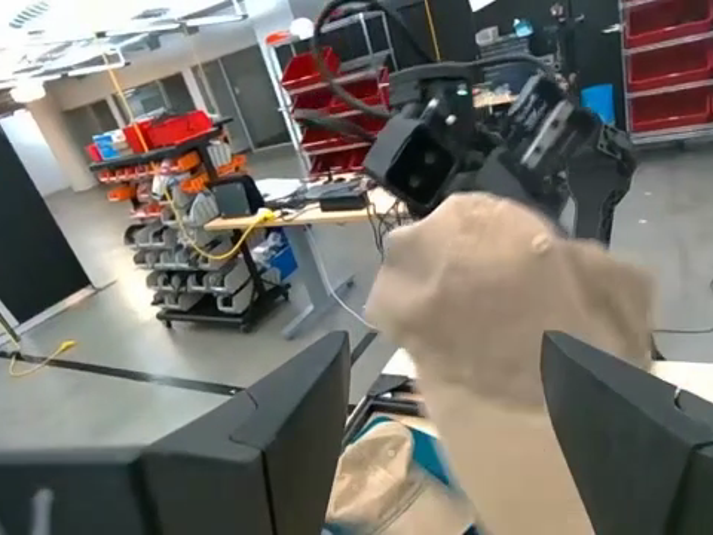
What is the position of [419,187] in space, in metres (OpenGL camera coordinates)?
(0.041, 0.051, -0.309)

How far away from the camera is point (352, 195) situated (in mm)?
2372

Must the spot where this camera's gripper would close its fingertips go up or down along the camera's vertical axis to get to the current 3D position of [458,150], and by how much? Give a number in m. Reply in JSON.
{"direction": "up", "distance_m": 0.096}

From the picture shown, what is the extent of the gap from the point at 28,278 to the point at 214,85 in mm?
2580

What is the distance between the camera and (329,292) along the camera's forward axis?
329.0cm

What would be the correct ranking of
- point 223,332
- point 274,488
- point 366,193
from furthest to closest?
1. point 223,332
2. point 366,193
3. point 274,488

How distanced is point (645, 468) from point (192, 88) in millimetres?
5761

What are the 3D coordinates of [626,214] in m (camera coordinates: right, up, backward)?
(1.910, 0.376, -3.228)

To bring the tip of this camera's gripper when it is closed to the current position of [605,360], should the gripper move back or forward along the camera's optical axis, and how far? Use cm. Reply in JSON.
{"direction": "back", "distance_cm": 2.6}

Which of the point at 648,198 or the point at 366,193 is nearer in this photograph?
the point at 366,193

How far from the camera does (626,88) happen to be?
12.985 feet

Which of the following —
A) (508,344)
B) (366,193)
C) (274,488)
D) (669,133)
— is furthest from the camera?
(669,133)

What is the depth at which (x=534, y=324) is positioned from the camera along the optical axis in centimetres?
20.9

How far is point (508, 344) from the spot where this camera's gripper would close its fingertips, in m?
0.12

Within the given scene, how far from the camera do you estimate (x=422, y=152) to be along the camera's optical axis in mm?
301

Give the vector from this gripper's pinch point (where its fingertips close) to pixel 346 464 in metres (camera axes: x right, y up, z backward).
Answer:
(-0.032, -0.219, -0.478)

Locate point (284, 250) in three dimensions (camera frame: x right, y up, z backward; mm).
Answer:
(-518, 125, -3595)

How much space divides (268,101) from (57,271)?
8.902 feet

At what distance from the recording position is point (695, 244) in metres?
2.63

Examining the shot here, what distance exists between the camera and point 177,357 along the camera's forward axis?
124.03 inches

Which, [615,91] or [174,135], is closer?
[174,135]

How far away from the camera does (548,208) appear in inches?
10.90

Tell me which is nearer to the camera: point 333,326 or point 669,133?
point 333,326

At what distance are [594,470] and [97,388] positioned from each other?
345.5cm

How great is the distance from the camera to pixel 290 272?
12.002 ft

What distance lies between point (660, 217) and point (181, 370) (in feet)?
10.54

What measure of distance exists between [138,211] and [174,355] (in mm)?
991
